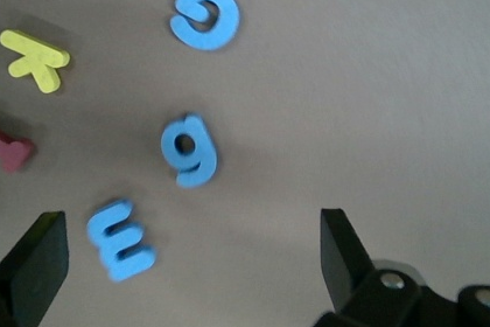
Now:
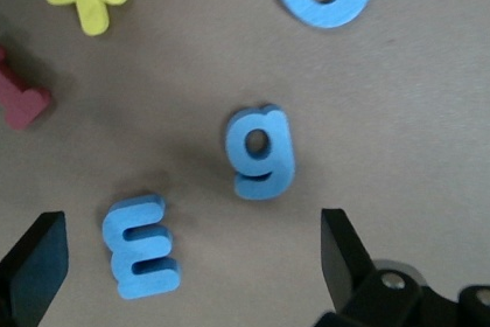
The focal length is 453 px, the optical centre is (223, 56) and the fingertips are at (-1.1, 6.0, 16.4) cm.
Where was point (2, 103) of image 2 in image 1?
out of view
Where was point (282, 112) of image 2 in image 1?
[197, 117]
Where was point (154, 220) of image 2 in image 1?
[124, 216]
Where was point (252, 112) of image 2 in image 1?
[175, 122]
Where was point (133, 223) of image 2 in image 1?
[109, 223]
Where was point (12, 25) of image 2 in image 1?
out of view
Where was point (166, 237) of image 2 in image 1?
[136, 228]
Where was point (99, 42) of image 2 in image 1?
[57, 96]
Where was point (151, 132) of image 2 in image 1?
[108, 153]
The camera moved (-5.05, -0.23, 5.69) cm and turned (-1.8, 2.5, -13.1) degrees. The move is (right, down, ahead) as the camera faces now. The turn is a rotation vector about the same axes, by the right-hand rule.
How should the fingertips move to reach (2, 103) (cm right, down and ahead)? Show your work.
In image 1: out of view, so can't triangulate
Depth ≈ 16.3 cm
Right of the camera = (x - centre x) * depth / focal length = (2 - 223) * 16.3 / 453 = -8.0 cm
Down from the camera = (y - centre y) * depth / focal length = (103 - 56) * 16.3 / 453 = 1.7 cm
From the fingertips = (right, down, depth) - fingertips = (-8.0, 1.7, 16.3) - (-1.1, 6.0, 16.4) = (-6.9, -4.3, -0.1) cm
Between the fingers? no
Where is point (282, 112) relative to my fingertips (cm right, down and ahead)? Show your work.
In image 1: (197, 117)
Lens distortion: small
With the camera's turn undone = (197, 117) rotated by (1.8, -2.5, 13.1) degrees = (166, 93)
Parallax in x = 166 - 282 = -116 px
Pixels from centre = 166 - 223 = -57 px
Depth = (focal length * move right - pixels from centre * move ahead) / parallax = (453 * (-5.05) - (-57) * 5.69) / (-116) = (-2287.65 - (-324.33)) / (-116) = -1963.32 / (-116) = 16.9 cm
Right of the camera = (x - centre x) * depth / focal length = (282 - 223) * 16.9 / 453 = 2.2 cm
Down from the camera = (y - centre y) * depth / focal length = (112 - 56) * 16.9 / 453 = 2.1 cm
From the fingertips = (right, down, depth) - fingertips = (2.2, 2.1, 16.9) - (-1.1, 6.0, 16.4) = (3.3, -3.9, 0.5) cm
Between the fingers? no
